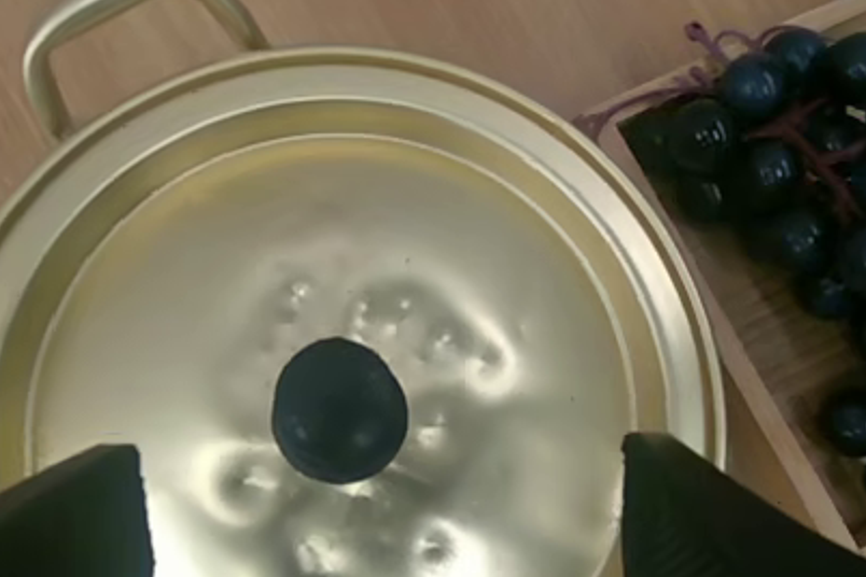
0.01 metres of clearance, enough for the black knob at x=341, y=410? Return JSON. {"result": false}
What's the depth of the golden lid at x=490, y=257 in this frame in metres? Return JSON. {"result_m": 0.198}
